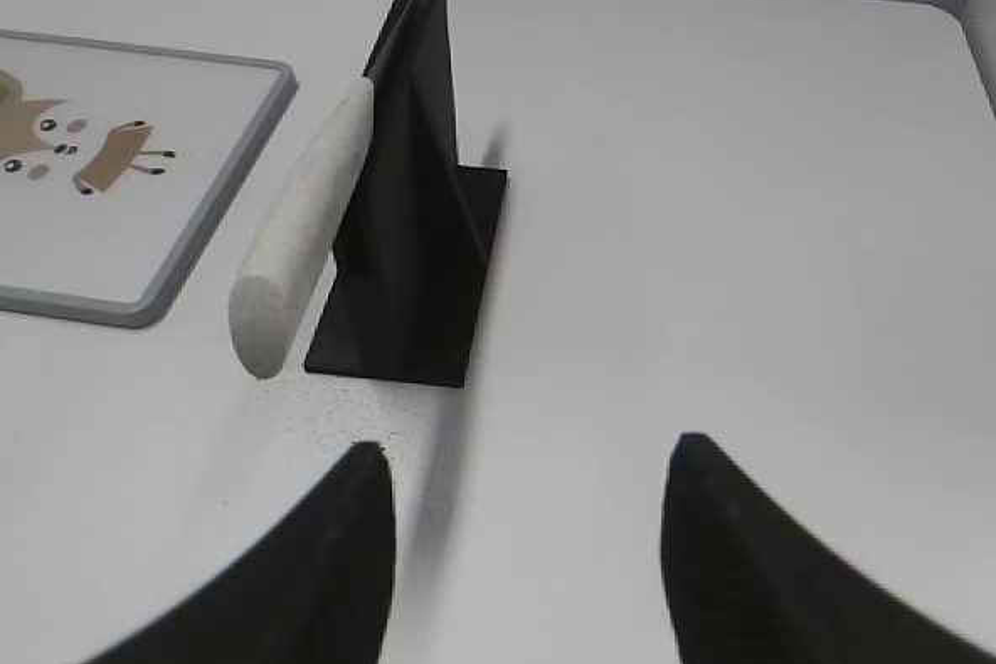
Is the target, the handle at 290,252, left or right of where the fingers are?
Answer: left
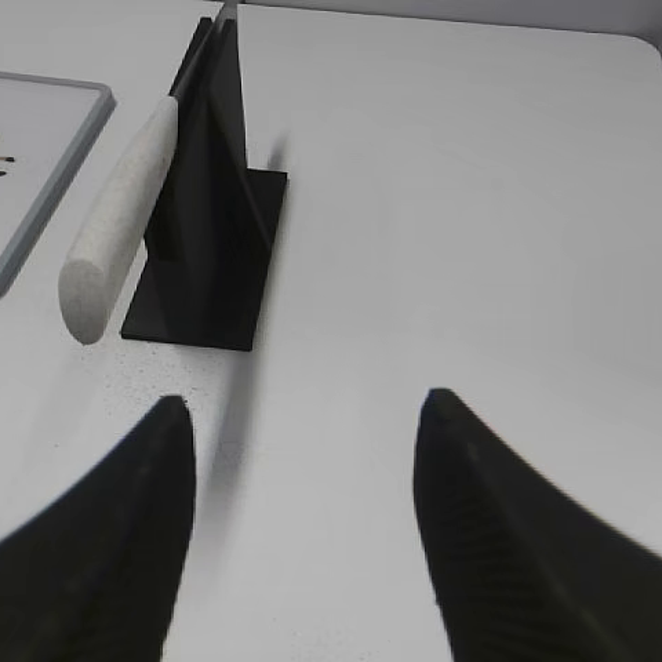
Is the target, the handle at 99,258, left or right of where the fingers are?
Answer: left
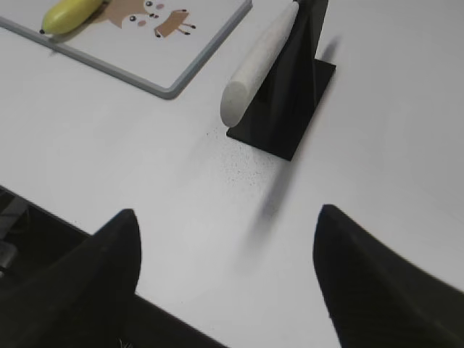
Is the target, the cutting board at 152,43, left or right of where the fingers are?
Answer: left
